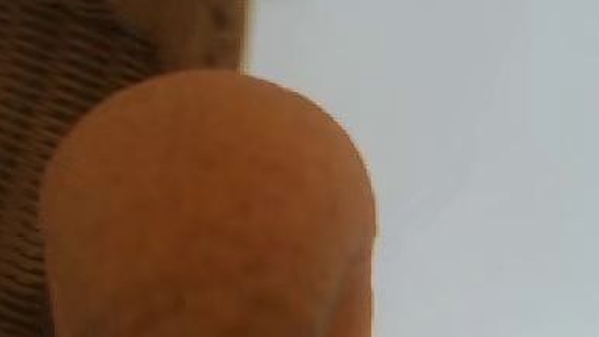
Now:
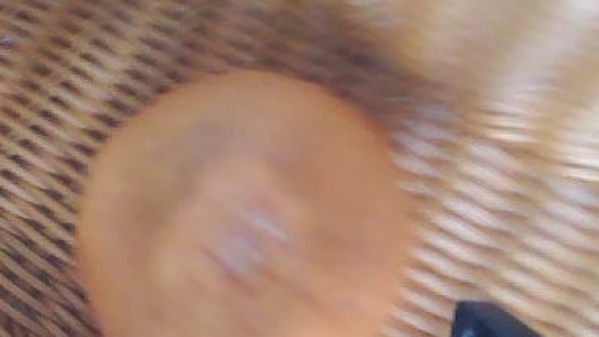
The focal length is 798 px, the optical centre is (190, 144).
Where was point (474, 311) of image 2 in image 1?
on the gripper
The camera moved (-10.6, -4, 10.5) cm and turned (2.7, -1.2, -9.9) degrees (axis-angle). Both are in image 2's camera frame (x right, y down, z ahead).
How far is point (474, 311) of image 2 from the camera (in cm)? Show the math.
Match in image 1: it moves with the camera, so can't triangulate
Estimated depth ≈ 11.4 cm
